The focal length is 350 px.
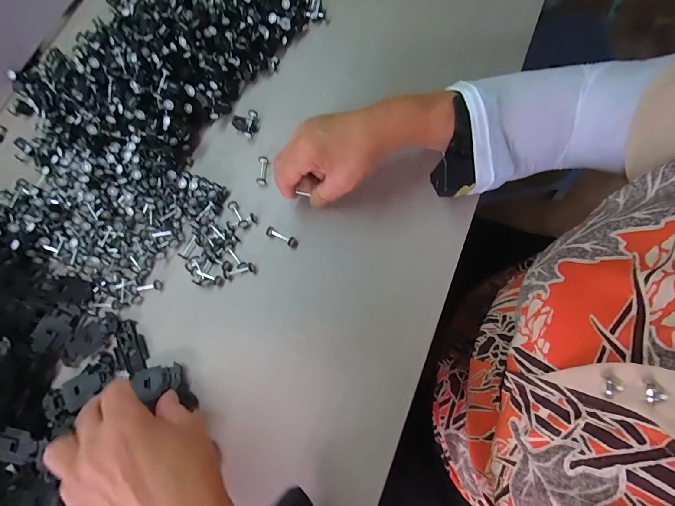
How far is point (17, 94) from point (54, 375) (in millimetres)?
373

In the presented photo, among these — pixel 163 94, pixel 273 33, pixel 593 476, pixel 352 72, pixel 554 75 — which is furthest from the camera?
pixel 352 72

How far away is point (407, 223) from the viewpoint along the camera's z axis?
14.19 inches

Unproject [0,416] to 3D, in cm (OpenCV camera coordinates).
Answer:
(-31.3, 15.2, 32.2)

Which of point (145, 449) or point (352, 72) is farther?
point (352, 72)

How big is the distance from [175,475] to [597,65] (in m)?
0.475

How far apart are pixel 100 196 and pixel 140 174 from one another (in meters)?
0.048

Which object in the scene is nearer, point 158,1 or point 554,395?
point 554,395

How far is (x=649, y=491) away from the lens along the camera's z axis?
169 millimetres

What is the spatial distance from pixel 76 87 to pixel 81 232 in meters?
0.166

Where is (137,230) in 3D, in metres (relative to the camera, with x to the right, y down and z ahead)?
(-0.221, -0.025, 0.382)

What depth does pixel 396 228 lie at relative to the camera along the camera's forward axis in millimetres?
365

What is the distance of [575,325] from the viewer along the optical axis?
0.229 meters

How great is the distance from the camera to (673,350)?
18.0 cm

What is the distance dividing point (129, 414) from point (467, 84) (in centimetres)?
36.9

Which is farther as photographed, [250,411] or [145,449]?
[250,411]

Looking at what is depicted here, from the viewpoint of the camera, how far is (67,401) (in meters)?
0.328

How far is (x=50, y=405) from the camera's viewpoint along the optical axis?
32.7 cm

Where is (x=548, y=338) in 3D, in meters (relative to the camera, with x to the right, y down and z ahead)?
(0.149, 0.061, 0.245)

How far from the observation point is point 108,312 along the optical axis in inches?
14.08

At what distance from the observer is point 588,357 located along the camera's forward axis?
0.714 feet

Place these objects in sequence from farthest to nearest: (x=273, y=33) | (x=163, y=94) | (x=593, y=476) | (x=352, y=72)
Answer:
1. (x=352, y=72)
2. (x=273, y=33)
3. (x=163, y=94)
4. (x=593, y=476)

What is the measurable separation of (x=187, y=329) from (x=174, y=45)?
0.312 meters
